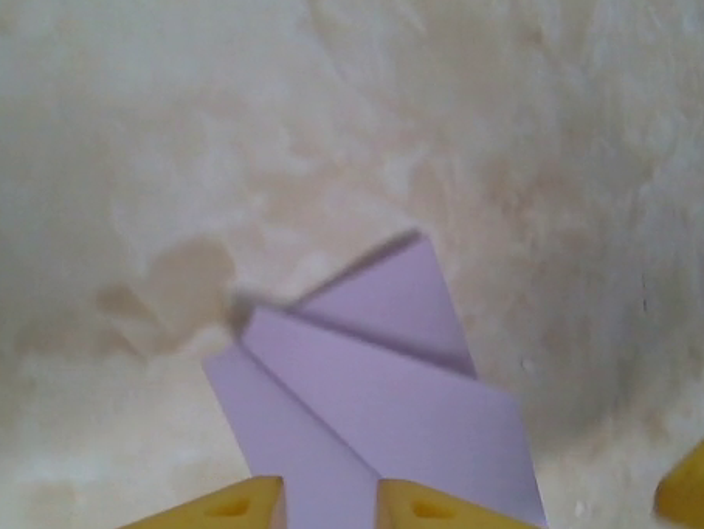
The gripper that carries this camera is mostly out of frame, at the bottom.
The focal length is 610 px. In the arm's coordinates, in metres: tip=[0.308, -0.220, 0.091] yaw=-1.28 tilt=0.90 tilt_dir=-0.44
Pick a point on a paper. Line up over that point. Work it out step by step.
Paper: pixel (348, 390)
Going straight down, the gripper lands at: (134, 461)
Gap right in the picture ≈ 0.067 m
Gap up in the picture ≈ 0.019 m
Picture right, in the arm's axes = (cos(yaw), sin(yaw)) = (cos(-1.28), sin(-1.28)) = (0.287, -0.958)
Picture up, in the arm's axes = (-sin(yaw), cos(yaw)) = (0.958, 0.287)
Move = gap right · picture right + gap up · picture up = 0.067 · (0.287, -0.958) + 0.019 · (0.958, 0.287) = (0.037, -0.059) m
Target = tip + move = (0.308, -0.220) + (0.037, -0.059) = (0.345, -0.279) m
Distance to move = √(0.037² + (-0.059)²) = 0.070 m
Lined up to begin with (within 0.02 m)? 0.070 ≥ 0.02, so no
